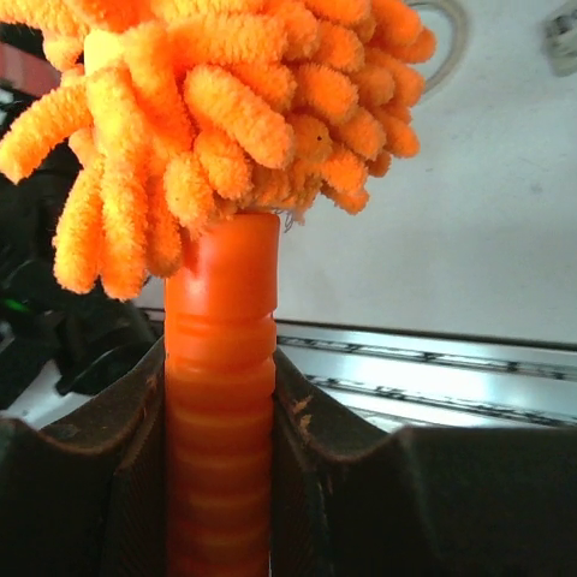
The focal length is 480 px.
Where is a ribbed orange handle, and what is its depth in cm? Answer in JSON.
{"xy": [221, 295], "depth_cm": 9.3}
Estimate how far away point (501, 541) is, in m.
0.03
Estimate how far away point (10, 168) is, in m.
0.08
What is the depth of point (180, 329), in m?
0.10
